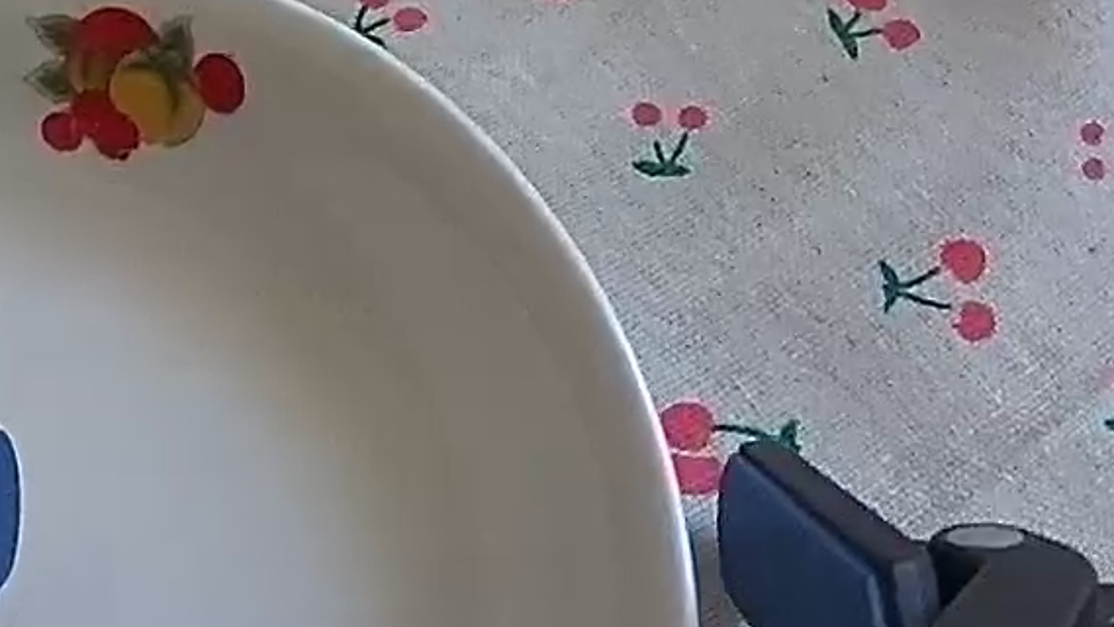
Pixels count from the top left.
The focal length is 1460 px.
If this photo were flipped top to bottom, which half would the fruit motif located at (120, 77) appear in, right or left? Answer: left
Is the strip of image to the left of the fruit motif narrower than the strip to its right? Answer: yes
